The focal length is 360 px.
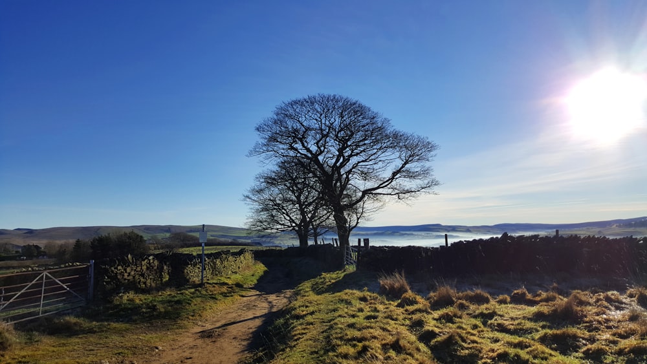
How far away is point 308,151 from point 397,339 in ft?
72.9

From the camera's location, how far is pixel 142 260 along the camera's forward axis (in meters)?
14.6

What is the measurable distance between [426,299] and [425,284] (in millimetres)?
3324

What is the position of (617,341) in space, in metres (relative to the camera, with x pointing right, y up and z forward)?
(4.62, -2.50, 5.61)

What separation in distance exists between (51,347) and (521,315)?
10.7m

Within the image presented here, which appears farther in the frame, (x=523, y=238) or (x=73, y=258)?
(x=73, y=258)

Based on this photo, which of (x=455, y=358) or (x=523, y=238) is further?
(x=523, y=238)

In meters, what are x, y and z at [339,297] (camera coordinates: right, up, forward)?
(0.51, -3.68, 11.41)

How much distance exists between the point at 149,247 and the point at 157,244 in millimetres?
8514

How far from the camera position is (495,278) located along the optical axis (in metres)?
14.3

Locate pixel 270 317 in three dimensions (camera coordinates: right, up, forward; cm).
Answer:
(-172, -435, 1147)

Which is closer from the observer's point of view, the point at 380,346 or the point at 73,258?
the point at 380,346

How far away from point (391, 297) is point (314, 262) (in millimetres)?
18085

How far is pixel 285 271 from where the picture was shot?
2742 cm

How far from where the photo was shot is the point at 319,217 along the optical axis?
34.3m

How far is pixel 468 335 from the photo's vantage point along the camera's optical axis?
21.1 ft

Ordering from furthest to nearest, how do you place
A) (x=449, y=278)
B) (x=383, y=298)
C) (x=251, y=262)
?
1. (x=251, y=262)
2. (x=449, y=278)
3. (x=383, y=298)

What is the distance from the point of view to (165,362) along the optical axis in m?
7.46

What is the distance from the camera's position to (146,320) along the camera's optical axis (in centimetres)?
1073

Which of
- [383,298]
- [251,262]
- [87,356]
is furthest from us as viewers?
[251,262]

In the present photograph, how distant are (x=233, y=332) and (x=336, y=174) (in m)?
20.4

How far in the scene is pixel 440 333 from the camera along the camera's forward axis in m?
6.58

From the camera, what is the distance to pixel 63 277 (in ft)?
39.7
